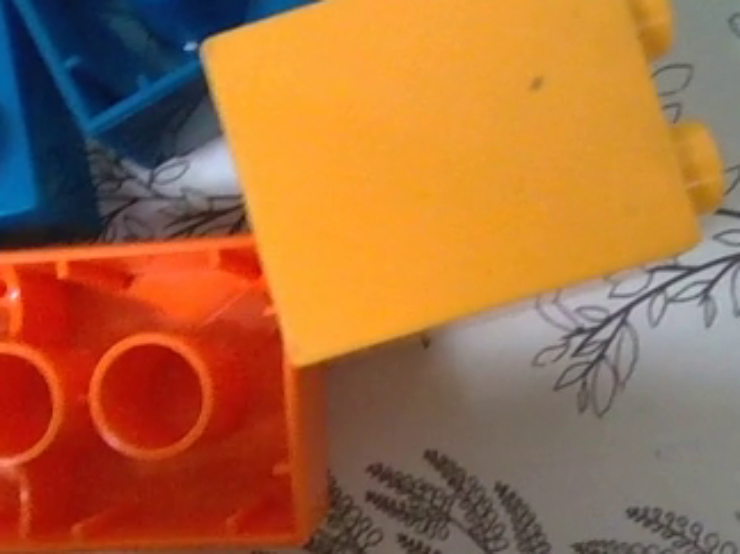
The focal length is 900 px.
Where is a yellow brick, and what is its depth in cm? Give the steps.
Position in the image: (452, 140)
Edges: (248, 202), (649, 80)
Span in pixels = √((649 - 248)² + (202 - 80)²) = 419 px
Real span ≈ 3.7 cm
Depth = focal length × real span / span in pixels = 900 × 3.7 / 419 = 7.9 cm
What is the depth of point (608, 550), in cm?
10.9
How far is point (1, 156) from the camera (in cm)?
9.6
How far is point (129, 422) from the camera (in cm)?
9.5
